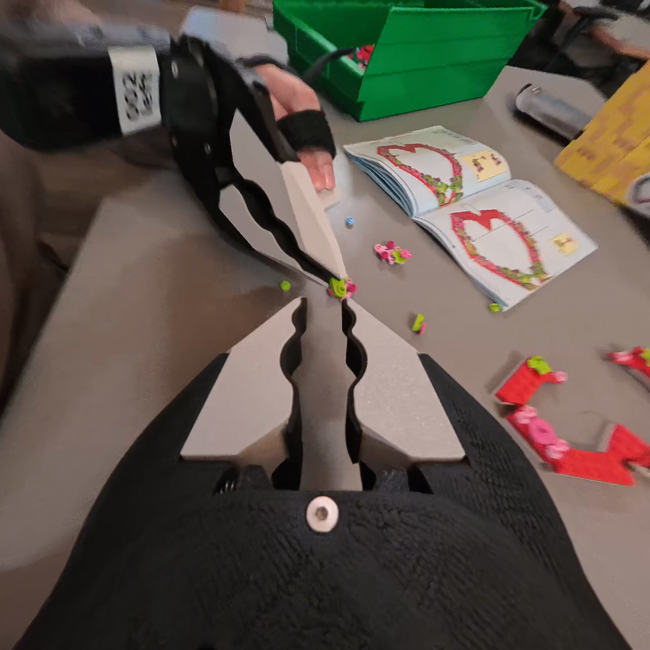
How far is the lime stud at pixel (285, 285) away from the open instruction booklet at pixel (492, 211)? Reply in plain English.
About 9.4 in, straight-line.
How far apart, point to point, are the yellow box at pixel (615, 147) and the green bin at pixel (404, 52)? Reply in plain English.
Best guess: 10.7 in.
What is the depth value of the blue stud at pixel (349, 221)? Reply in plain English.
Estimated at 10.2 in.
